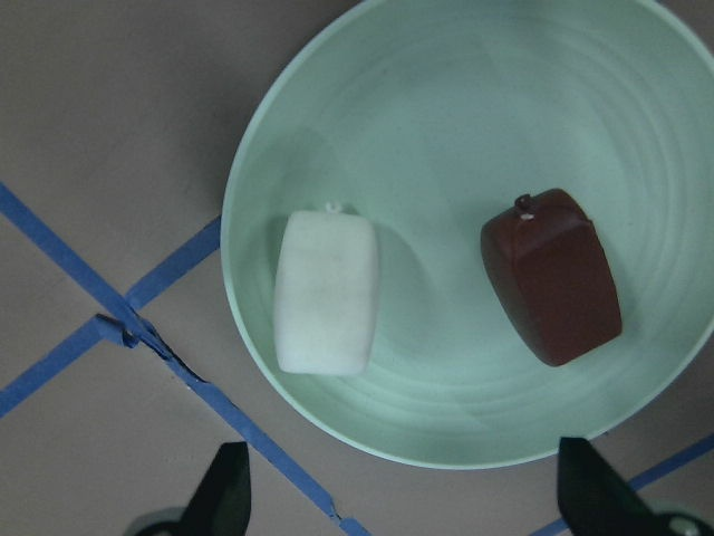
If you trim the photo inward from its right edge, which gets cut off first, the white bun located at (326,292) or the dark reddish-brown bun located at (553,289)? the dark reddish-brown bun
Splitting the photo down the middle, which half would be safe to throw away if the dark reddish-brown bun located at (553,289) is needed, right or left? left
